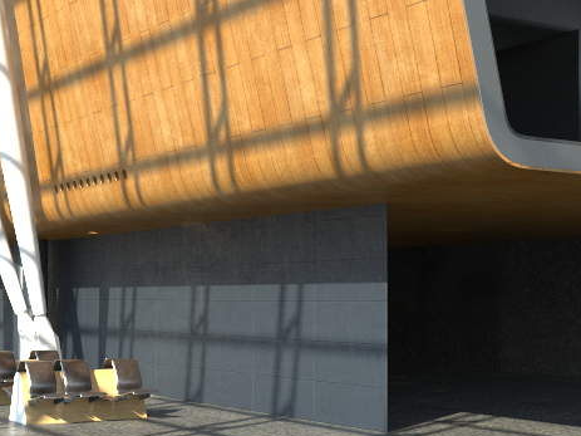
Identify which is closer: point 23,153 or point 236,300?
point 236,300

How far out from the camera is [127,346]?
20.9 meters

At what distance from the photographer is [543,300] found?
86.8 ft

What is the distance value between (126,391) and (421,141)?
6.70 meters

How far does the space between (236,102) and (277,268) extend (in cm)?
355

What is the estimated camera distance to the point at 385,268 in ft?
48.4

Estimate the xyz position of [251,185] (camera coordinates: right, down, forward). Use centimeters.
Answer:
(-51, -42, 1434)

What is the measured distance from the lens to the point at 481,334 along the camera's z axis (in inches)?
1105

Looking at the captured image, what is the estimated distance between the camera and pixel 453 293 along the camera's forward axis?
94.9 feet

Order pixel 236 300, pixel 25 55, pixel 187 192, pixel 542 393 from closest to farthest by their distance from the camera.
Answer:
pixel 187 192 → pixel 236 300 → pixel 25 55 → pixel 542 393

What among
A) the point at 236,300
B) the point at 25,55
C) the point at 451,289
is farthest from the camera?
the point at 451,289

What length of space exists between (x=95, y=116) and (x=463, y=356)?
1438cm

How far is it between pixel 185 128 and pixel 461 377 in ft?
39.9

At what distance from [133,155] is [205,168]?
6.57 ft

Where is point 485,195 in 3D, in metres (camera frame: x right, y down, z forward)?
(2.37, -0.27, 13.79)

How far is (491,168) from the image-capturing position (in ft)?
36.9

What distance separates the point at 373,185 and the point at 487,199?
7.11ft

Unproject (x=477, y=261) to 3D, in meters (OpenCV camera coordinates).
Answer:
(4.69, 1.12, 28.28)

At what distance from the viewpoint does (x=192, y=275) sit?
1895cm

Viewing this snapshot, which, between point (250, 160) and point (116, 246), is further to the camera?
point (116, 246)

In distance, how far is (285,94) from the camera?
1324 cm

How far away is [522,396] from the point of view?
66.7 feet

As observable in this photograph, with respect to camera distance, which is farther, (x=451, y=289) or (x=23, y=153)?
(x=451, y=289)
